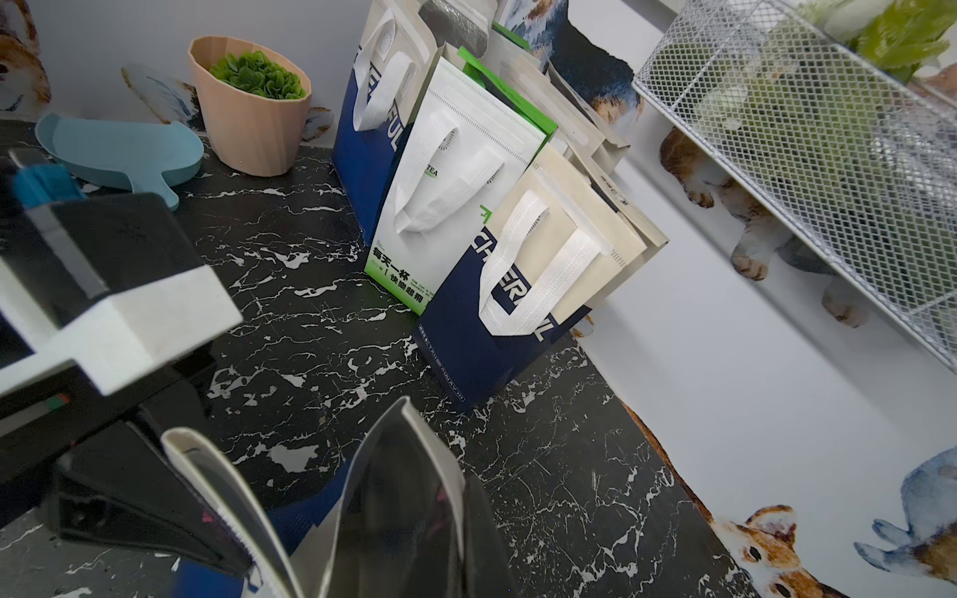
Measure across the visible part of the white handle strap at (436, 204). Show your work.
Physical span ≈ 13.2 cm
Edge pixels: (400, 232), (499, 156)
Span in the image = √((499 − 400)² + (232 − 156)²) = 125 px
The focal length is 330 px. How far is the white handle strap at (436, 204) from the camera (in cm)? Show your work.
Distance = focal length × physical span ÷ span in the image = 330 × 13.2 ÷ 125 = 34.8 cm
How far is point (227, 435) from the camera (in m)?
0.30
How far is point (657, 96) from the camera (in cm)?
37.6
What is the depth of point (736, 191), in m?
0.44
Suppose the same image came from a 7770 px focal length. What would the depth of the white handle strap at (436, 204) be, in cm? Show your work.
Distance = focal length × physical span ÷ span in the image = 7770 × 13.2 ÷ 125 = 820.5 cm
